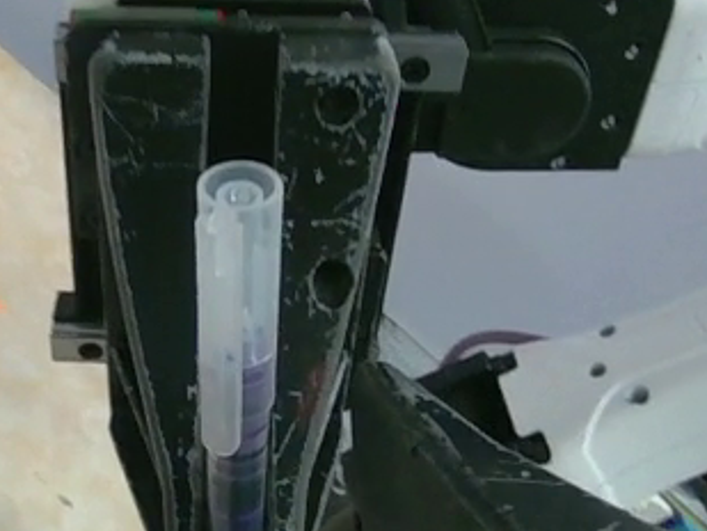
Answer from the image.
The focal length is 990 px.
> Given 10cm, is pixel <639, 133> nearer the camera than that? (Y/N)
N
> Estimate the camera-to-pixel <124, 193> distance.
17.8cm
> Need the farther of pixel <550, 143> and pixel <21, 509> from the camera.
pixel <21, 509>
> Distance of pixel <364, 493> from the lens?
13.3cm
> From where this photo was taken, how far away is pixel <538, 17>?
25.9cm
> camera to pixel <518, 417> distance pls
40.9cm
